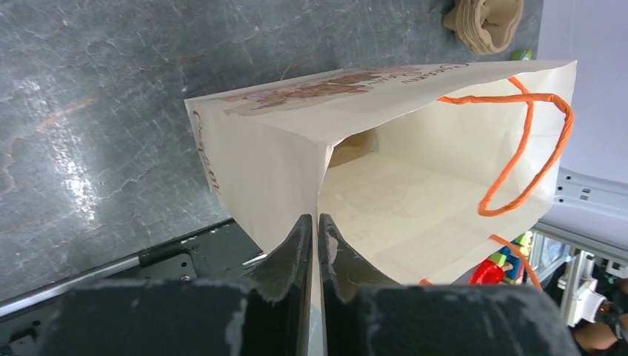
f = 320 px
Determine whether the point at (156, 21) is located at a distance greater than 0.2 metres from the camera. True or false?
True
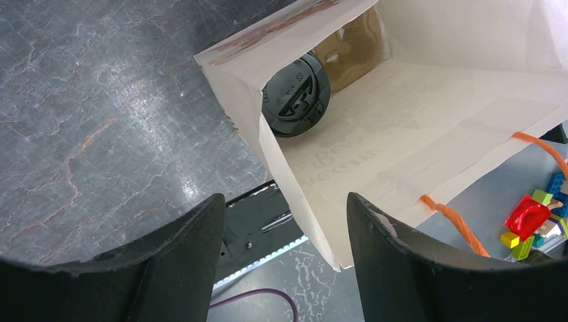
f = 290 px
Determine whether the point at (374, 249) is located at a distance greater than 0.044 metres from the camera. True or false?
True
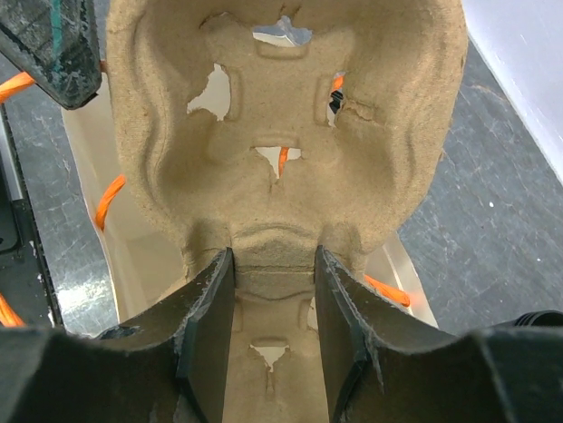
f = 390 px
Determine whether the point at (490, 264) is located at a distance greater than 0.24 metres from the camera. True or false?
True
